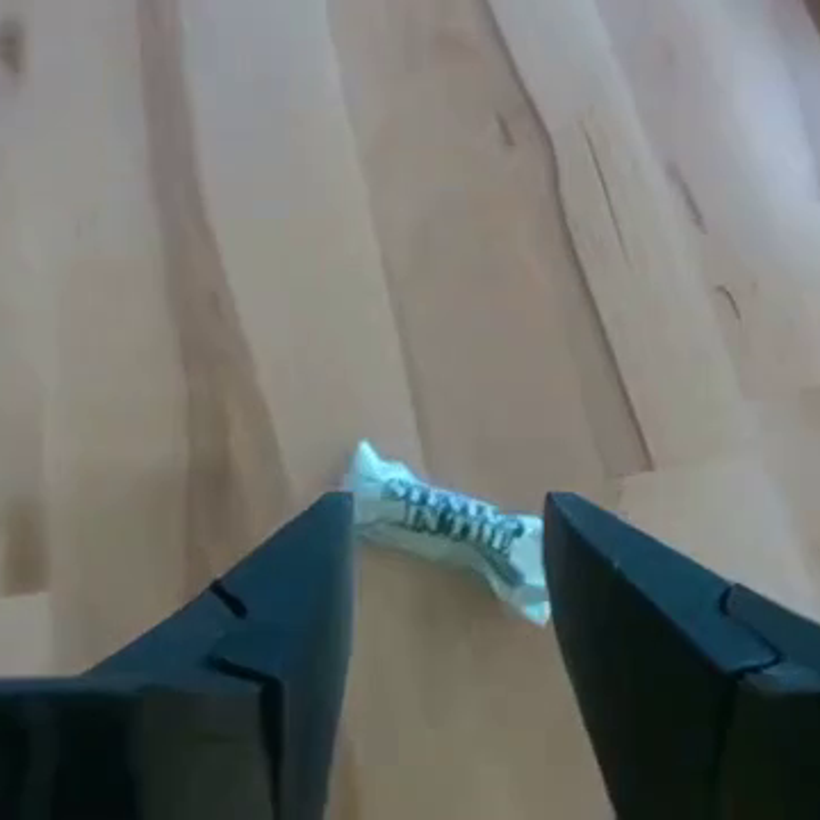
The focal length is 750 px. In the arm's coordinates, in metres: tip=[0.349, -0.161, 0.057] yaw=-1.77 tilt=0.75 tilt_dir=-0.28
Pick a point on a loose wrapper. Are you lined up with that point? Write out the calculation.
Loose wrapper: at (447, 529)
Going straight down, the gripper lands at: (417, 599)
Offset right in the picture ≈ 0.005 m
Offset up in the picture ≈ 0.014 m
Picture right, in the arm's axes = (cos(yaw), sin(yaw)) = (cos(-1.77), sin(-1.77)) = (-0.198, -0.980)
Picture up, in the arm's axes = (-sin(yaw), cos(yaw)) = (0.980, -0.198)
Move = offset right × picture right + offset up × picture up = 0.005 × (-0.198, -0.980) + 0.014 × (0.980, -0.198) = (0.013, -0.008) m
New position = tip + move = (0.349, -0.161) + (0.013, -0.008) = (0.362, -0.169) m
Distance to move = √(0.013² + (-0.008)²) = 0.015 m
Lined up (within 0.02 m)? 0.015 < 0.02, so yes
